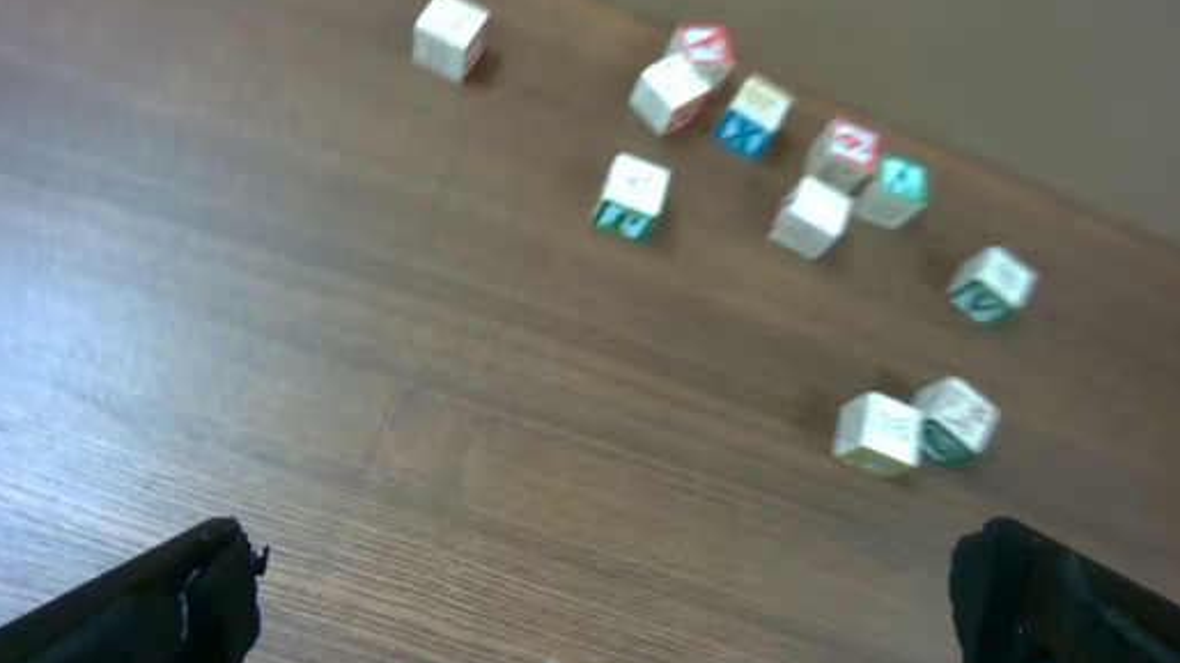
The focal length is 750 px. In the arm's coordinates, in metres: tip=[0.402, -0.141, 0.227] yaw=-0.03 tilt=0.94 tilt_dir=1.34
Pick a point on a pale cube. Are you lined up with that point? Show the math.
Pale cube: at (960, 416)
Where the gripper would land, going straight down: (457, 627)
Offset right in the picture ≈ 0.241 m
Offset up in the picture ≈ 0.101 m
Picture right, in the arm's axes = (cos(yaw), sin(yaw)) = (cos(-0.03), sin(-0.03)) = (1.000, -0.030)
Picture up, in the arm's axes = (-sin(yaw), cos(yaw)) = (0.030, 1.000)
Move = offset right × picture right + offset up × picture up = 0.241 × (1.000, -0.030) + 0.101 × (0.030, 1.000) = (0.244, 0.094) m
Goal = tip + move = (0.402, -0.141) + (0.244, 0.094) = (0.646, -0.047) m
Length of the move = √(0.244² + 0.094²) = 0.261 m
Lined up (within 0.02 m)? 0.261 ≥ 0.02, so no
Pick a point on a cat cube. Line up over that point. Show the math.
Cat cube: at (878, 432)
Where the gripper would land, going straight down: (457, 627)
Offset right in the picture ≈ 0.192 m
Offset up in the picture ≈ 0.090 m
Picture right, in the arm's axes = (cos(yaw), sin(yaw)) = (cos(-0.03), sin(-0.03)) = (1.000, -0.030)
Picture up, in the arm's axes = (-sin(yaw), cos(yaw)) = (0.030, 1.000)
Move = offset right × picture right + offset up × picture up = 0.192 × (1.000, -0.030) + 0.090 × (0.030, 1.000) = (0.195, 0.084) m
Goal = tip + move = (0.402, -0.141) + (0.195, 0.084) = (0.597, -0.057) m
Length of the move = √(0.195² + 0.084²) = 0.212 m
Lined up before moving (within 0.02 m)? 0.212 ≥ 0.02, so no
